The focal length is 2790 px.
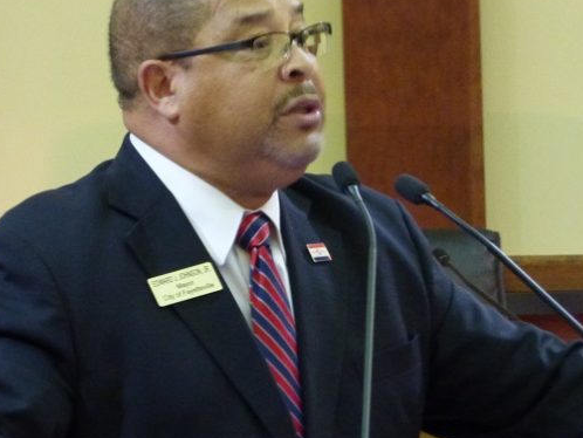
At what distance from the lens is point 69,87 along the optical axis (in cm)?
841

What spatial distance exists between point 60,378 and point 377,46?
4.77 m

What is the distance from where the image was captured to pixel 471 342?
13.6ft

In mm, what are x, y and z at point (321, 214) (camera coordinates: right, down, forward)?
(46, -6, 4258)

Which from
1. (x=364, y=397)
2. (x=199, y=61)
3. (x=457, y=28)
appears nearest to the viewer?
(x=364, y=397)

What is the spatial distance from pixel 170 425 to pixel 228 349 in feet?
0.49

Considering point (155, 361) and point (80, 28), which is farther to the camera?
point (80, 28)

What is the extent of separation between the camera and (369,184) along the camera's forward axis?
26.8ft

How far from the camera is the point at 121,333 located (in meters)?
3.60

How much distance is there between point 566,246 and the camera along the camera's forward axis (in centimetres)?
847

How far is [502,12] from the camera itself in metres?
8.39

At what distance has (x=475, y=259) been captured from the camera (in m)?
6.86

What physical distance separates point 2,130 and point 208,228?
458 centimetres

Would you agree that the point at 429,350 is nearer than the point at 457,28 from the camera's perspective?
Yes

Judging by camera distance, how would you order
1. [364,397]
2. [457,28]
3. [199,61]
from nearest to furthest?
[364,397] → [199,61] → [457,28]

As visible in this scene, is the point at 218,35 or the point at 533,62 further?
the point at 533,62

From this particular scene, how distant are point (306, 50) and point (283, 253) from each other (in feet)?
0.96

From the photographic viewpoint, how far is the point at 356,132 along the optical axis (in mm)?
8178

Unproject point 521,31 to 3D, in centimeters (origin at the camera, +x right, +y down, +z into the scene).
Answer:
(69, -57, 840)

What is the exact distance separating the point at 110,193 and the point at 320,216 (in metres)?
0.47

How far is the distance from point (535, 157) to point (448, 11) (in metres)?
0.61

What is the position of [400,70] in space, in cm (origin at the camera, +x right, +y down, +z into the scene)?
(32, -43, 813)

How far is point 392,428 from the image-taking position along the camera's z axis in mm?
3924
